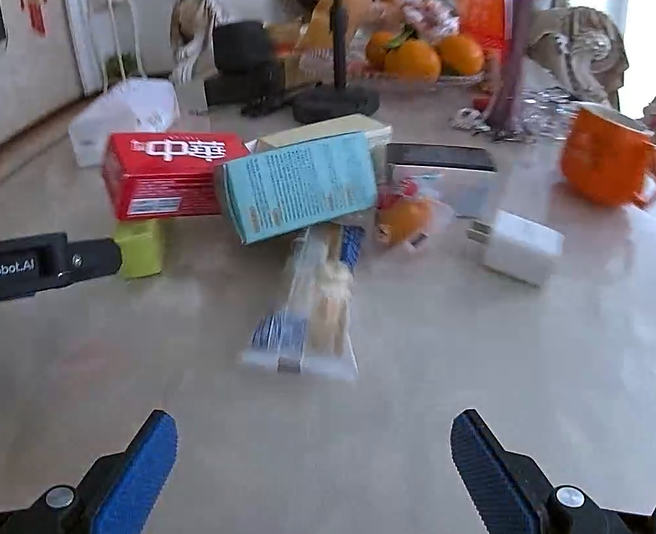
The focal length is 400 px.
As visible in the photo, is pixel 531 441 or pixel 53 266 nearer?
pixel 53 266

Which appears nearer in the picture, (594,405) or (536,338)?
(594,405)

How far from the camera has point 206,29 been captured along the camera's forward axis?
4.331 ft

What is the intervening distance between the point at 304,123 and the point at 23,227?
12.95 inches

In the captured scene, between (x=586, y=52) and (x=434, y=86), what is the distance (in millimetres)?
943

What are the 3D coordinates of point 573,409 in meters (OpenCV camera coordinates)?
(0.119, 0.065, 0.157)

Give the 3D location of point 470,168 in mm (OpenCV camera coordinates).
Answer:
(99, -71, 264)

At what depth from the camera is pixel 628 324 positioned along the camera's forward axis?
197mm

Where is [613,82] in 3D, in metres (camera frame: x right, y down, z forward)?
(0.980, -0.662, 1.018)

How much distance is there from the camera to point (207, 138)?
0.255m

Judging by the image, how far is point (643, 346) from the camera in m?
0.183

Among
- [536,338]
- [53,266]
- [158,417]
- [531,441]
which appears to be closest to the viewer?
[158,417]

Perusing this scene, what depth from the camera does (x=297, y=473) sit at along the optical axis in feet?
0.466

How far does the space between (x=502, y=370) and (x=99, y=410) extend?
0.650ft

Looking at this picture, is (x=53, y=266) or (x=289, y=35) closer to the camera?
(x=53, y=266)

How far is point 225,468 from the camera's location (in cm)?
14.3

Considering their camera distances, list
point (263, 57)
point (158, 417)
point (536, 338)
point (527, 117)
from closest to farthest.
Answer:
point (158, 417) < point (536, 338) < point (527, 117) < point (263, 57)

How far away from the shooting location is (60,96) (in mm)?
2653

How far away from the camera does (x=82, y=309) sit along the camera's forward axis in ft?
0.715

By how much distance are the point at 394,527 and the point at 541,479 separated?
0.074 m

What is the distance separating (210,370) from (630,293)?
27.1cm

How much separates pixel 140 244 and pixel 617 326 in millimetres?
295

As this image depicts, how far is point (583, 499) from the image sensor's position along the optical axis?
63mm
